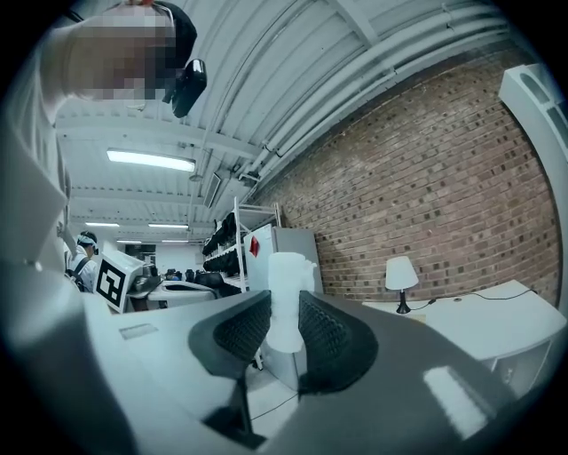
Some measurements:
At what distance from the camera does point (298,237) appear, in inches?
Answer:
47.5 in
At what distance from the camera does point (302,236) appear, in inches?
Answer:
48.8 in
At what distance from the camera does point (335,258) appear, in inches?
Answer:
48.5 in
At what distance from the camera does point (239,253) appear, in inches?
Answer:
53.7 in
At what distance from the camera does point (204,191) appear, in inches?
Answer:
113.1 in
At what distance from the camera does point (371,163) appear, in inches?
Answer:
38.2 in
